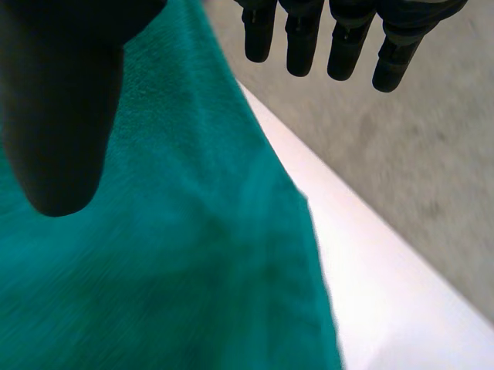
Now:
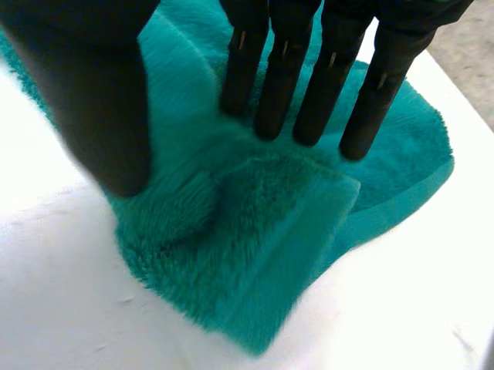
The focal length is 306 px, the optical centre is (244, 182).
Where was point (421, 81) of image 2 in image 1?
[377, 248]
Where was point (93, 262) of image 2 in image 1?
out of view
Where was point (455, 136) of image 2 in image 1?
[421, 308]
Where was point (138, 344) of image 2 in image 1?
out of view
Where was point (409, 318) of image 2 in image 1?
out of view
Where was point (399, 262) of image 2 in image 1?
out of view
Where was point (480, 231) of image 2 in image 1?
out of view
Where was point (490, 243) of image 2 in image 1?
out of view
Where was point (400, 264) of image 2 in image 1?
out of view
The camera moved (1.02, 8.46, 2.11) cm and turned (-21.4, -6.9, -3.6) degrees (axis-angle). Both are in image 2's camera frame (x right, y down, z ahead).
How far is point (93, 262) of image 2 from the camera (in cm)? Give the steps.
In image 1: out of view, so can't triangulate
Depth ≈ 11.1 cm
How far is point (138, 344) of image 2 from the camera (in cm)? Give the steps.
In image 1: out of view, so can't triangulate
Depth ≈ 10.6 cm
